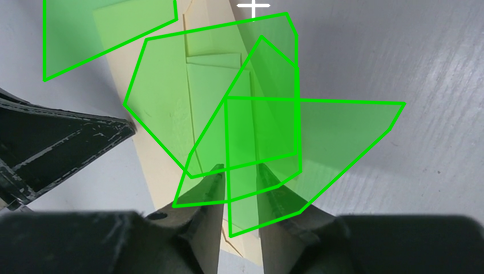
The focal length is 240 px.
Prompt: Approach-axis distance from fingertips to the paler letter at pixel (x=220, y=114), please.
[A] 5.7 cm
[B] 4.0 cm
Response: [B]

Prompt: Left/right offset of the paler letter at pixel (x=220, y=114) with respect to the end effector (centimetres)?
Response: 1.4 cm to the left

